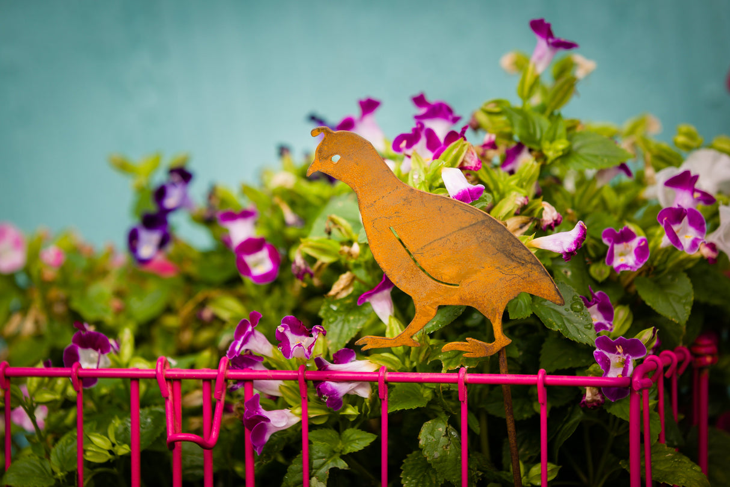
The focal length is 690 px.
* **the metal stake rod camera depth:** 411 mm.
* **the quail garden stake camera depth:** 399 mm.
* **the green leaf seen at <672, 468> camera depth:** 410 mm.
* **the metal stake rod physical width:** 4 mm.
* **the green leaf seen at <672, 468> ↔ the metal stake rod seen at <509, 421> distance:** 100 mm.
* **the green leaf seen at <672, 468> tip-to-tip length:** 54 mm.
